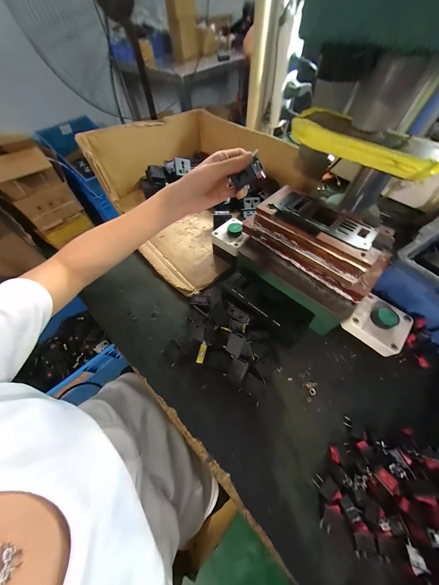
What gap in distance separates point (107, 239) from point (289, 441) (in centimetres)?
38.9

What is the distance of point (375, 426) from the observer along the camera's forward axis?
23.4cm

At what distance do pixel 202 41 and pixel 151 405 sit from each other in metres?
1.785

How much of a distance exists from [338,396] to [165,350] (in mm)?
258

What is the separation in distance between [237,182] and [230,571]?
1148 mm

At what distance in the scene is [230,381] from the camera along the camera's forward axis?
0.270 metres

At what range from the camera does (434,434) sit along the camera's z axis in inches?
9.18

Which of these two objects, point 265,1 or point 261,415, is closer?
point 261,415

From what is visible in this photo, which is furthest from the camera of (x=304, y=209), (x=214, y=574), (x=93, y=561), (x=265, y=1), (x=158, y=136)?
(x=214, y=574)

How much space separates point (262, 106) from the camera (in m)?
0.476

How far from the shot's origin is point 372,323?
10.14 inches

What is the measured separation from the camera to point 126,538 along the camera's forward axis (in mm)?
168

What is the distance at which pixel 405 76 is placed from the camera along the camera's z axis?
0.154 m

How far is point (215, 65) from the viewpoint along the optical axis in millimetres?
1045

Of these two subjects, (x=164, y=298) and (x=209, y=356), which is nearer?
(x=209, y=356)

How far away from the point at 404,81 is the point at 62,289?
1.486 ft

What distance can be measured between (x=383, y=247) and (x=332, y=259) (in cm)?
6.1

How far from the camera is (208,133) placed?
54.1 centimetres

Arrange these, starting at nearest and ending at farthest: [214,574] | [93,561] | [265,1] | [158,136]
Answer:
1. [93,561]
2. [265,1]
3. [158,136]
4. [214,574]

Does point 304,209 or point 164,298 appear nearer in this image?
point 304,209

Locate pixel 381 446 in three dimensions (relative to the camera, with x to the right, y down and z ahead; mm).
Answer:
(190, 180, 218)

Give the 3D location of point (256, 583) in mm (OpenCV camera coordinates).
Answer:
(117, 929, 597)

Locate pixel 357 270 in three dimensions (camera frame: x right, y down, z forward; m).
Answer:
(0.180, -0.029, 0.245)
